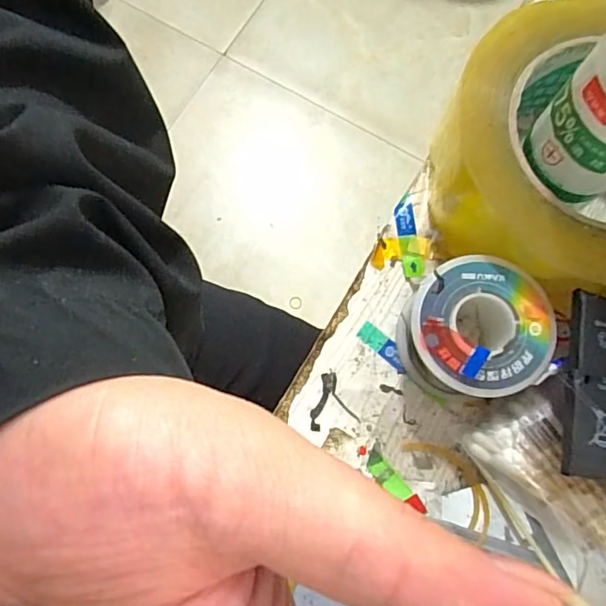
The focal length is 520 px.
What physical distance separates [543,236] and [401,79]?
1.085m

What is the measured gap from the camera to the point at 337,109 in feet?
3.728

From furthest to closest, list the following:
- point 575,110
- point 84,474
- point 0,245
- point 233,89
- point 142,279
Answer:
point 233,89 → point 575,110 → point 142,279 → point 0,245 → point 84,474

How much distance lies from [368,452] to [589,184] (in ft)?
0.437

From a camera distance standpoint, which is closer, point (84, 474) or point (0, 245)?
point (84, 474)

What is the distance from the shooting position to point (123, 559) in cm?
8.2

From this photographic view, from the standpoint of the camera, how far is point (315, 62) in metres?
1.151

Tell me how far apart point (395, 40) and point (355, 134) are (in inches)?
9.95

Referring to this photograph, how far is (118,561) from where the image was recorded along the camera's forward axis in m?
0.082

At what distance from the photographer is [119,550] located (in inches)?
3.22

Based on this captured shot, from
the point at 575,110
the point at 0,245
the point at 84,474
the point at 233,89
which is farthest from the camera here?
the point at 233,89

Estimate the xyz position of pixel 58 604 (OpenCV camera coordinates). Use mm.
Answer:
(-44, 54, 91)

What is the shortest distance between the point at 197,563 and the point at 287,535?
0.052 feet

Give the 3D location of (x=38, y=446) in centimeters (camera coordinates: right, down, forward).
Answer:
(-4.5, 2.4, 8.6)

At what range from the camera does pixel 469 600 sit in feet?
0.267

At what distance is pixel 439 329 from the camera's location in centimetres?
19.6

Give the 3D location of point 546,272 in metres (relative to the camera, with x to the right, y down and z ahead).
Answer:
(0.092, -0.011, 0.198)

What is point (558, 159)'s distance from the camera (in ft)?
0.637

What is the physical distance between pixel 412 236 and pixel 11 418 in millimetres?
187

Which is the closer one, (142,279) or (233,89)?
(142,279)

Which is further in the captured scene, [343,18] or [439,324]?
[343,18]

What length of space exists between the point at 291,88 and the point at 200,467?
1.152 m

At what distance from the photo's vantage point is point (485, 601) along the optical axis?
3.24 inches
